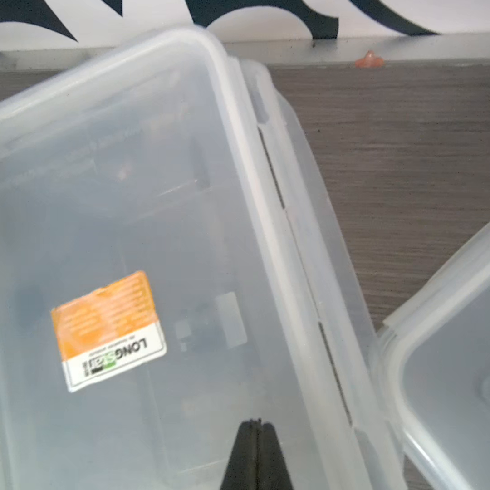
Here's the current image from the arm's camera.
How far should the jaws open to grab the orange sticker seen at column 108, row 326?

43 millimeters

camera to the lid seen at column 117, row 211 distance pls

143 millimeters

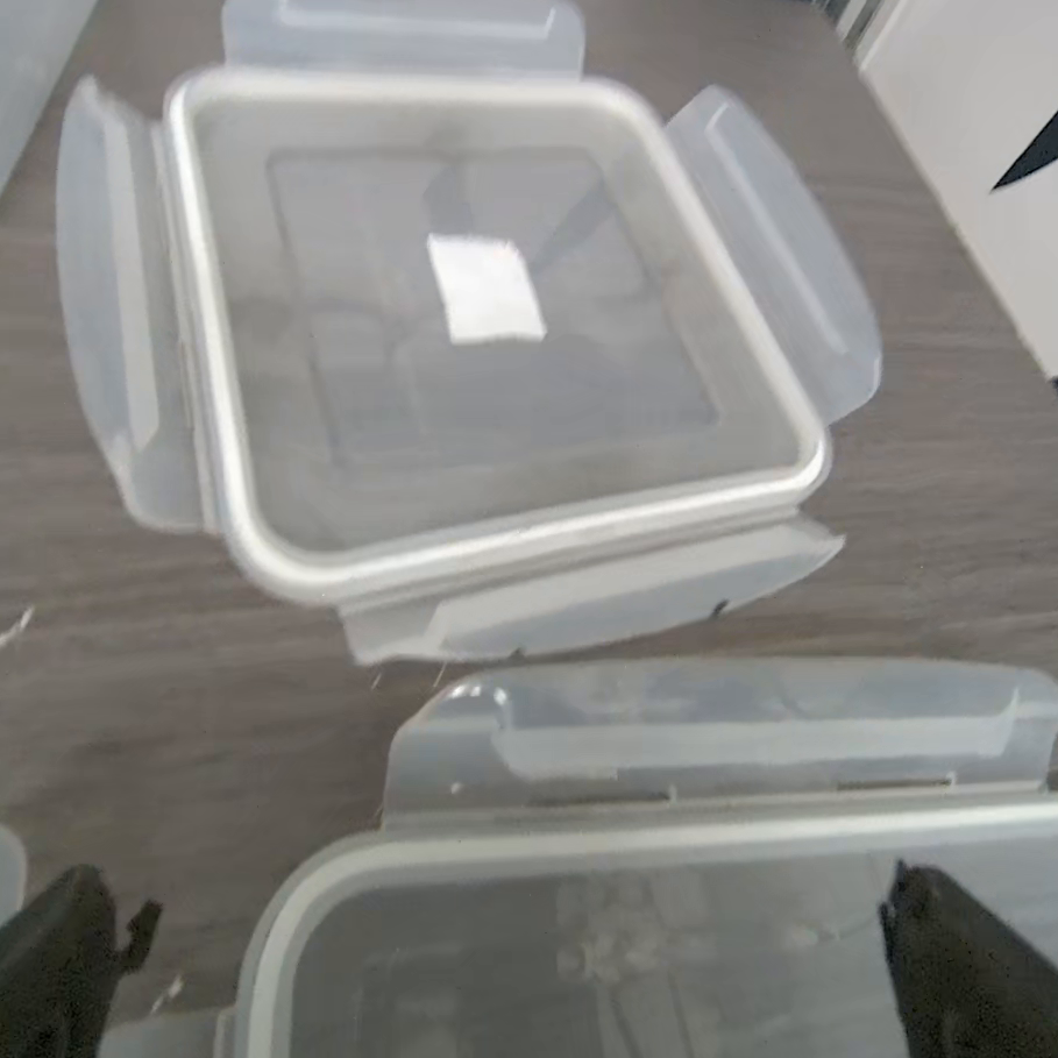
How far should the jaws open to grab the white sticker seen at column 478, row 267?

28 millimeters

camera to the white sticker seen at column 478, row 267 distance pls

236 millimeters

